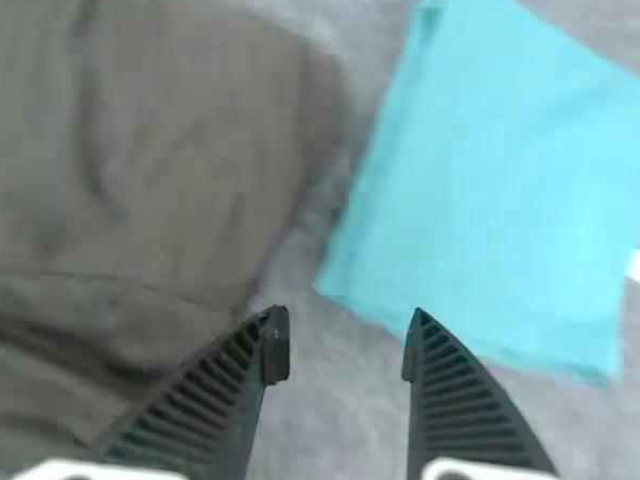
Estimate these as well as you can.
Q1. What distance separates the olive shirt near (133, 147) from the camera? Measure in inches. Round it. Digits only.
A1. 8

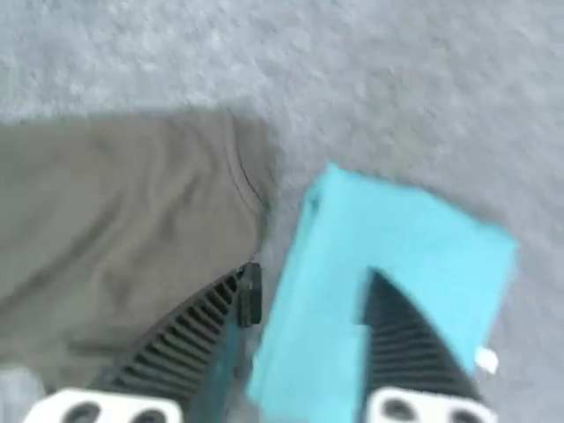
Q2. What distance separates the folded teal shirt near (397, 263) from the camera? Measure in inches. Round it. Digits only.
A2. 10

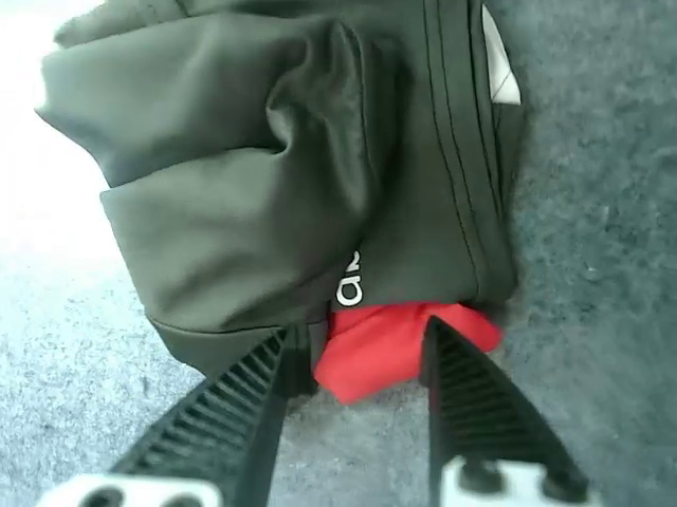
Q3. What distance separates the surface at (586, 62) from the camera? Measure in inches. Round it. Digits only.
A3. 9

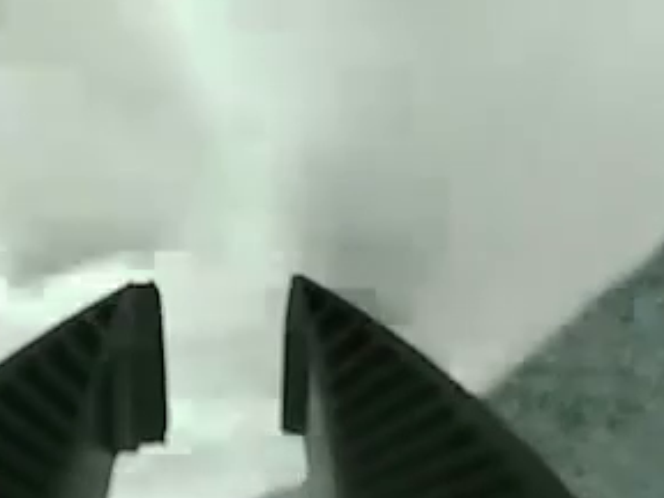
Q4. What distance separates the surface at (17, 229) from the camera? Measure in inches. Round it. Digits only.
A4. 6

